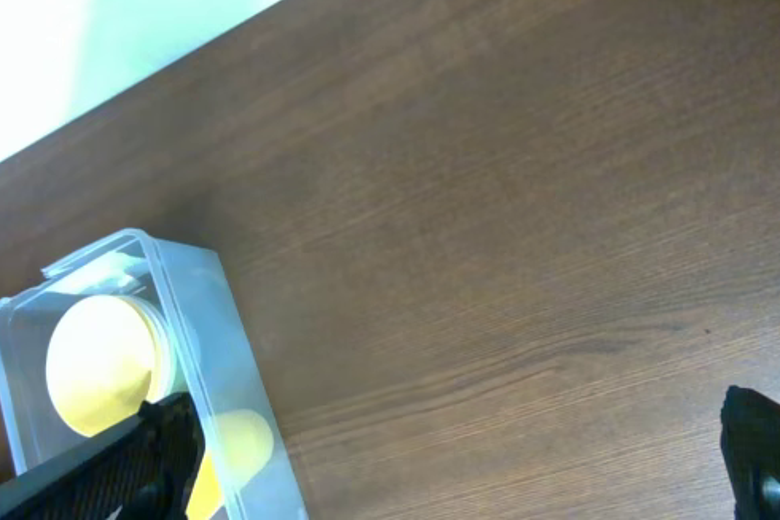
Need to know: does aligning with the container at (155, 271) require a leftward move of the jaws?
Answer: Yes.
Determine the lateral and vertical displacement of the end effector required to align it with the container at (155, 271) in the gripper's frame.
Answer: Left: 23.5 cm; down: 12.6 cm.
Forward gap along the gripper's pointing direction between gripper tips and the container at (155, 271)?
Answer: 28.4 cm.
